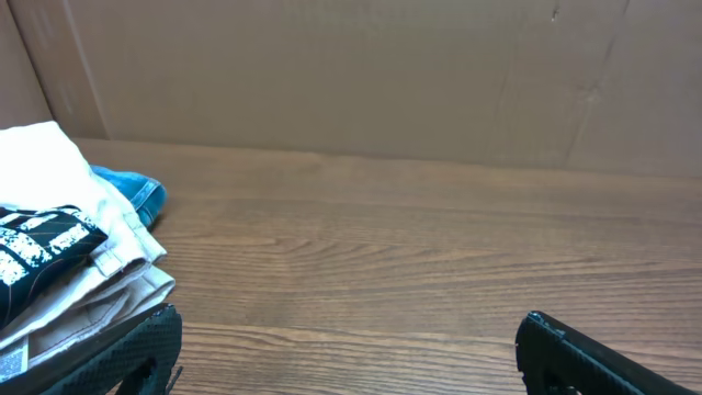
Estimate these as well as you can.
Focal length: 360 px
<question>does the gripper need to shift left to line up with the cloth at pixel x=143, y=190
Return a boolean.</question>
<answer>True</answer>
<question>Compute the distance between the fingertips and the dark garment at pixel x=49, y=237. Answer in metres.</question>
<answer>0.238</answer>
<question>how far do I still have to push forward to be even with the cloth at pixel x=143, y=190
Answer in metres.</question>
<answer>0.276</answer>
